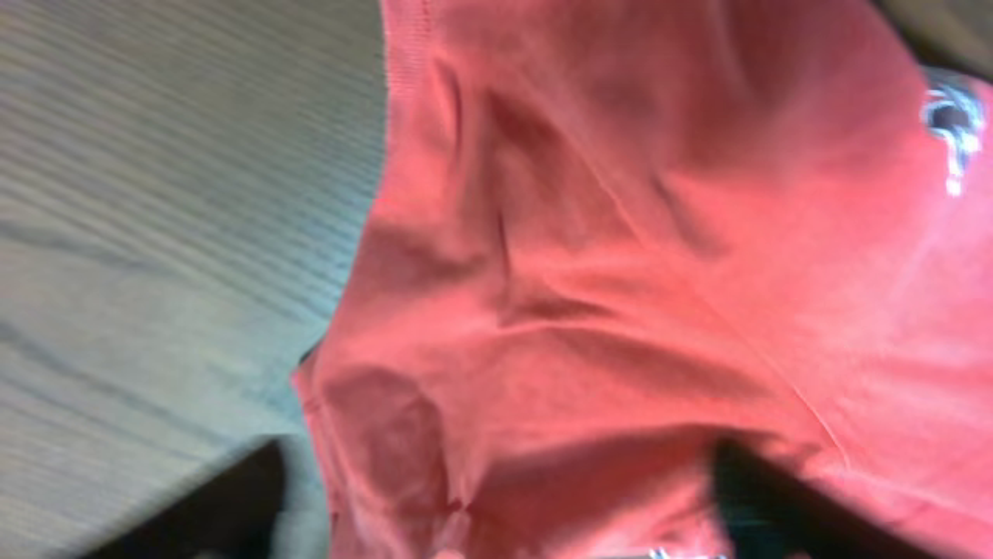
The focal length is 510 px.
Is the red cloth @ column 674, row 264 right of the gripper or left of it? right
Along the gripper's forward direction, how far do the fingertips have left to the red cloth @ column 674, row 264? 10.0 centimetres
